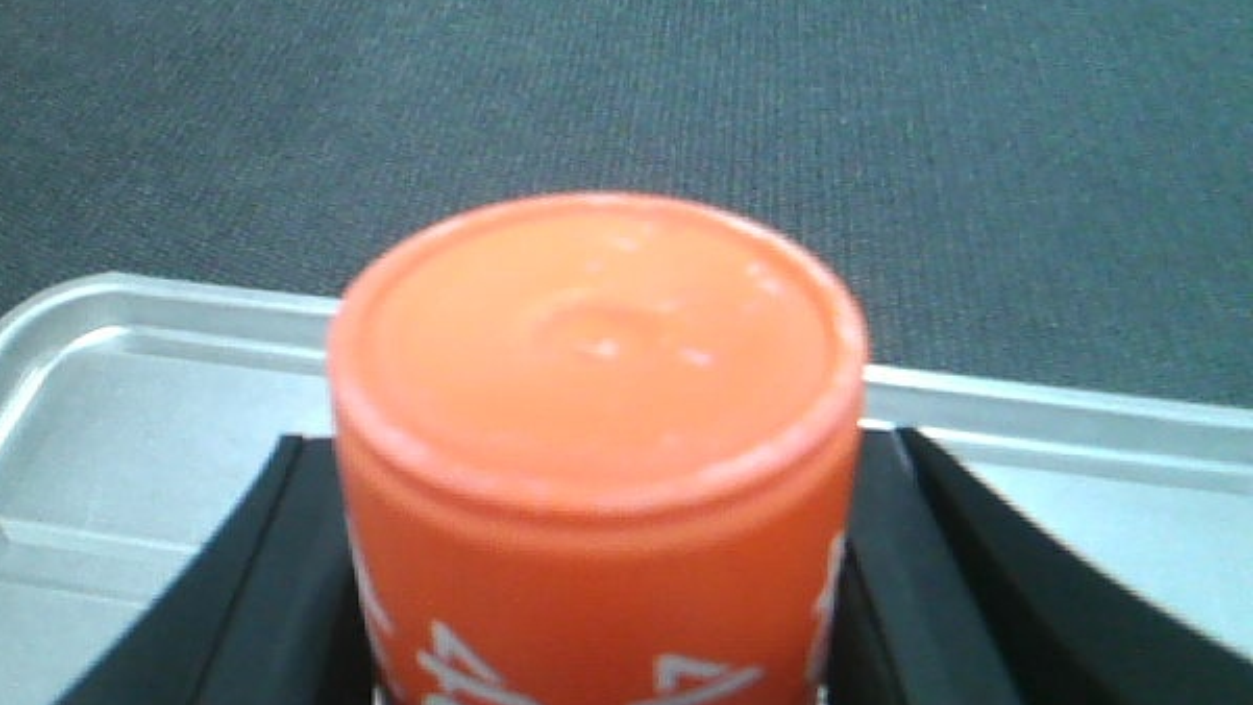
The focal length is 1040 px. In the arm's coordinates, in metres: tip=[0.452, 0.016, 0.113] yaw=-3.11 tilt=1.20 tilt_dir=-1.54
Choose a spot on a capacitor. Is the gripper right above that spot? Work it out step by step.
Capacitor: at (597, 382)
Going straight down, the gripper lands at: (588, 475)
Error right in the image ≈ 0.000 m
Error up in the image ≈ -0.020 m (as if seen from straight overhead; perspective puts the point's pixel above the landing spot)
Image right, in the arm's axes = (cos(yaw), sin(yaw)) = (cos(-3.11), sin(-3.11)) = (-1.000, -0.032)
Image up, in the arm's axes = (-sin(yaw), cos(yaw)) = (0.032, -1.000)
Move = error right × image right + error up × image up = 0.000 × (-1.000, -0.032) + (-0.020) × (0.032, -1.000) = (-0.001, 0.020) m
Goal = tip + move = (0.452, 0.016) + (-0.001, 0.020) = (0.451, 0.036) m
Distance to move = √((-0.001)² + 0.020²) = 0.02002 m
Lined up (within 0.02 m)? 0.02002 ≥ 0.02, so no
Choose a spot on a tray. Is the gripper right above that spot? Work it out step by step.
Tray: at (109, 422)
Going straight down, the gripper lands at: (588, 475)
Error right in the image ≈ -0.078 m
Error up in the image ≈ 0.035 m
Image right, in the arm's axes = (cos(yaw), sin(yaw)) = (cos(-3.11), sin(-3.11)) = (-1.000, -0.032)
Image up, in the arm's axes = (-sin(yaw), cos(yaw)) = (0.032, -1.000)
Move = error right × image right + error up × image up = -0.078 × (-1.000, -0.032) + 0.035 × (0.032, -1.000) = (0.079, -0.033) m
Goal = tip + move = (0.452, 0.016) + (0.079, -0.033) = (0.531, -0.017) m
Distance to move = √(0.079² + (-0.033)²) = 0.086 m
Lined up (within 0.02 m)? 0.086 ≥ 0.02, so no
